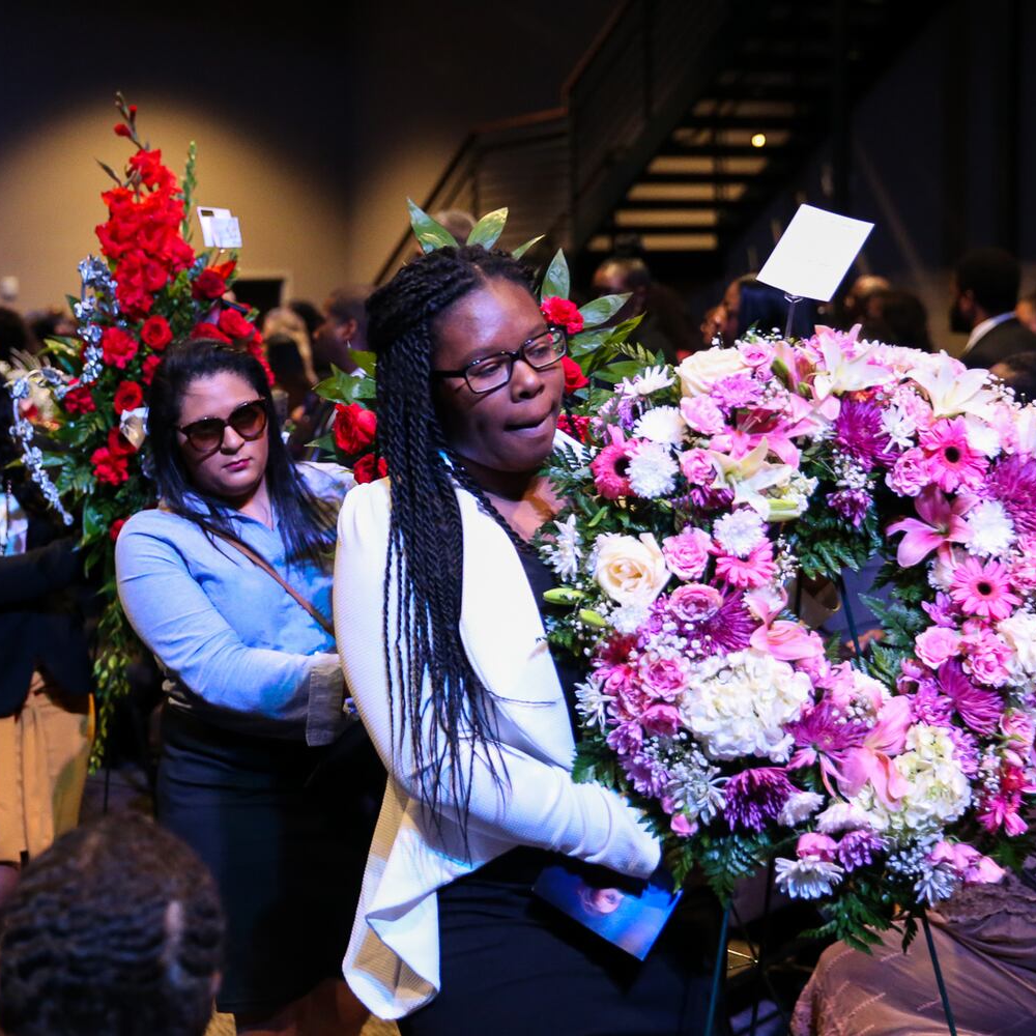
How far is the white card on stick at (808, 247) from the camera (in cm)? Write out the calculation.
Endpoints: (839, 214), (790, 297)
Physical size ≈ 12.6 cm
Size in the image = √((839 - 790)² + (297 - 214)²) = 96 px
Focal length ≈ 1480 px
Distance = focal length × physical size / size in the image = 1480 × 12.6 / 96 = 194.2 cm
